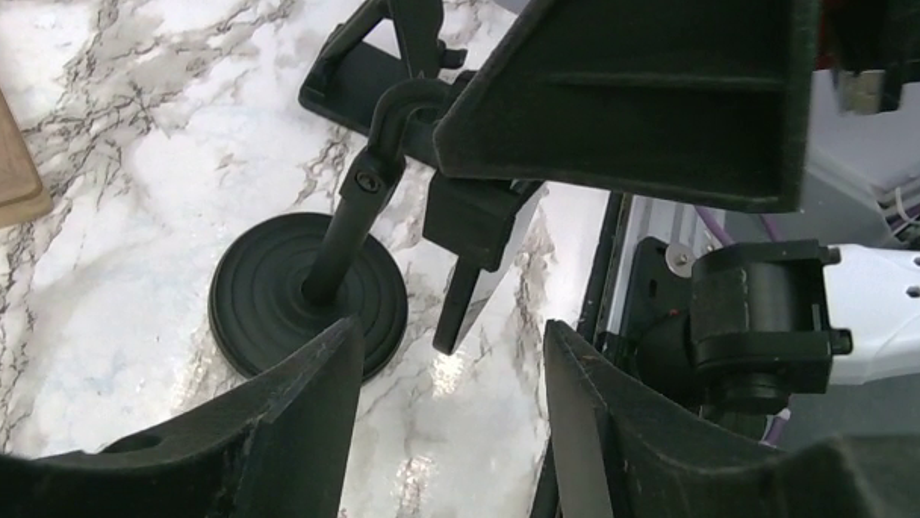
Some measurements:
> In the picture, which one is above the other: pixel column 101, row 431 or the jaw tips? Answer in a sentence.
The jaw tips appear above pixel column 101, row 431 in the picture.
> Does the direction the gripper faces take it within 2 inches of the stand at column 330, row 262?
No
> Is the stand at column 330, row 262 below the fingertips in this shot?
No.
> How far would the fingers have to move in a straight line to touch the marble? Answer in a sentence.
That's about 14.1 inches.
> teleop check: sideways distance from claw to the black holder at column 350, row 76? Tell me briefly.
Estimate: 3.2 inches to the left.
